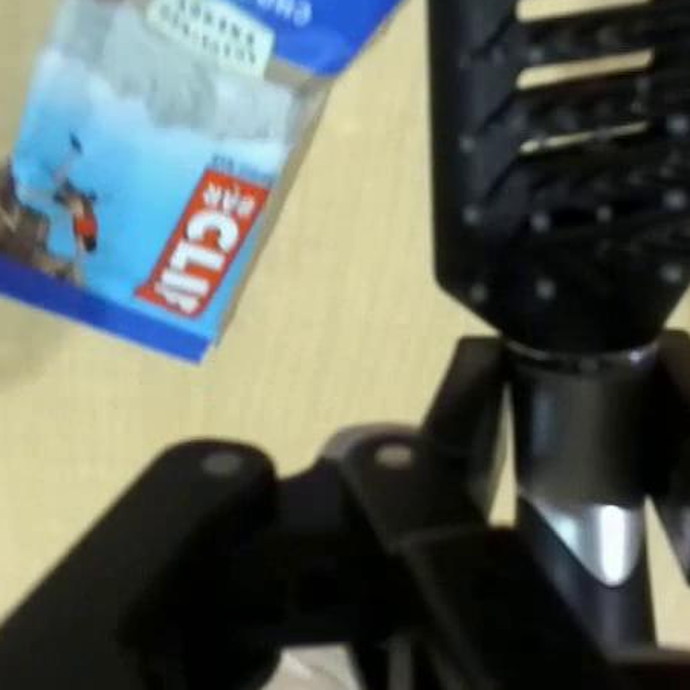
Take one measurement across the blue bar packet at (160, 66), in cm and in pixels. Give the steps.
Physical size ≈ 6.6 cm
Endpoints: (53, 18), (312, 135)
Size in pixels = √((312 − 53)² + (135 − 18)²) = 284 px
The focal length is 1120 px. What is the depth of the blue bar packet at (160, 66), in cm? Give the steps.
Depth = focal length × physical size / size in pixels = 1120 × 6.6 / 284 = 26.0 cm
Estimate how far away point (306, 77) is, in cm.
26.5
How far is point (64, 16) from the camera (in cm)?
25.6
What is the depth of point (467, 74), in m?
0.132
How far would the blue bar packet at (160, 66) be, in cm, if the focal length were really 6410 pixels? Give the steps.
Depth = focal length × physical size / size in pixels = 6410 × 6.6 / 284 = 149.0 cm
